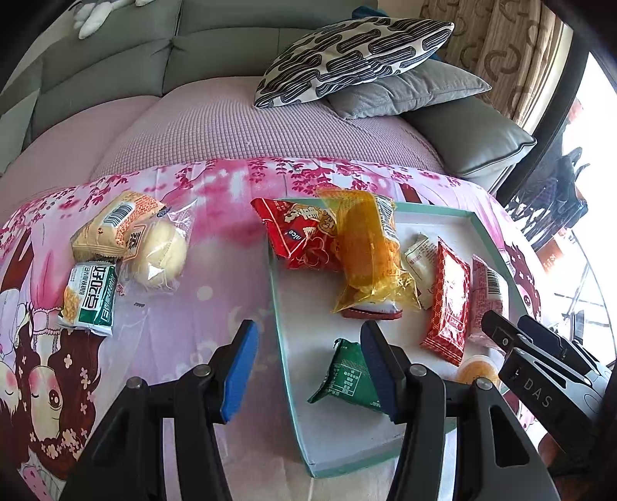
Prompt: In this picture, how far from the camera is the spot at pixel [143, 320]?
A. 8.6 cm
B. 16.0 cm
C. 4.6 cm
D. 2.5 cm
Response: B.

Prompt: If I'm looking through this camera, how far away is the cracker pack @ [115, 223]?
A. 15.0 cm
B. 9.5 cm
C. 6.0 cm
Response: A.

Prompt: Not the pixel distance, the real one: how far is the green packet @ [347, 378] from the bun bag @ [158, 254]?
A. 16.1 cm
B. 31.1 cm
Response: A.

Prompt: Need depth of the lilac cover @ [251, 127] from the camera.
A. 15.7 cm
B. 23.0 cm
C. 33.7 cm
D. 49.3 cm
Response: C.

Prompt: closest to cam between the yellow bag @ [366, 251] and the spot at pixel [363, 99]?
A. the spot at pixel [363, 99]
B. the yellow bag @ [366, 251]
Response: B.

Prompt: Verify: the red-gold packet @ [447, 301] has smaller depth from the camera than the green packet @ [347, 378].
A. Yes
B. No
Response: B.

